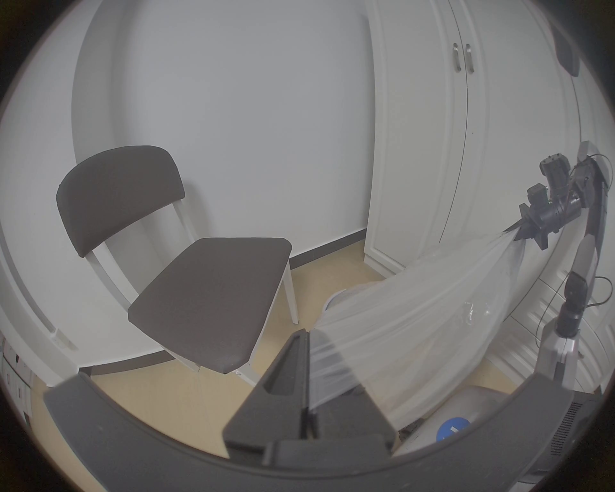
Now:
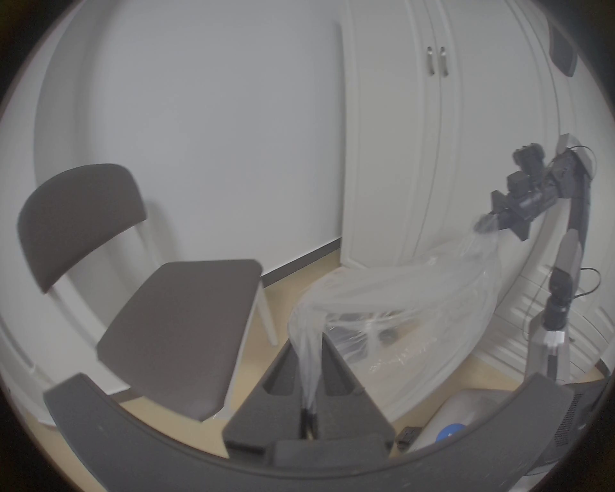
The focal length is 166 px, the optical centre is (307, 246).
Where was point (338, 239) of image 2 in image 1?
[363, 230]
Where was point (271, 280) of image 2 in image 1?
[297, 263]
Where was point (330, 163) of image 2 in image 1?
[360, 154]
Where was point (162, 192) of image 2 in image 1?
[199, 174]
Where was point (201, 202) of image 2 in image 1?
[236, 185]
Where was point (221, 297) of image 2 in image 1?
[253, 269]
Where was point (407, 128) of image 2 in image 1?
[437, 122]
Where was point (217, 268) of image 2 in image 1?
[249, 245]
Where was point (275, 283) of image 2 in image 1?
[301, 267]
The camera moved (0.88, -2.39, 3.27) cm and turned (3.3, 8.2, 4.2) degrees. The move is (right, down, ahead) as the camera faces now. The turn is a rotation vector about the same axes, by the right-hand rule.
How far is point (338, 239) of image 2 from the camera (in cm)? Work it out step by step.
In image 1: (363, 230)
Lens distortion: small
With the camera's turn undone = (363, 230) rotated by (-3.3, -8.2, -4.2) degrees = (337, 237)
Parallax in y = 237 - 239 = -2 px, too small to triangulate
Estimated depth ≈ 126.8 cm
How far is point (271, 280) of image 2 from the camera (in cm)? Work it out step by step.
In image 1: (297, 263)
Lens distortion: small
With the camera's turn undone = (297, 263) rotated by (-3.3, -8.2, -4.2) degrees = (274, 275)
Parallax in y = 275 - 280 = -5 px, too small to triangulate
Estimated depth ≈ 99.4 cm
